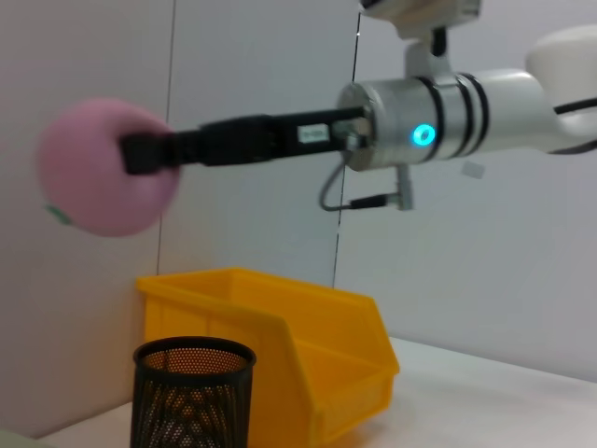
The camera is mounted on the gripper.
What distance is the spot at pixel (329, 283) from the camera at?
92.5 centimetres.
Can you see whether the spot at pixel (246, 427) or the spot at pixel (335, 298) is farther from the camera?
The spot at pixel (335, 298).
I need to know: is the spot at pixel (131, 69) over 30 centimetres from the camera? Write 1 for yes and 0 for no.
1
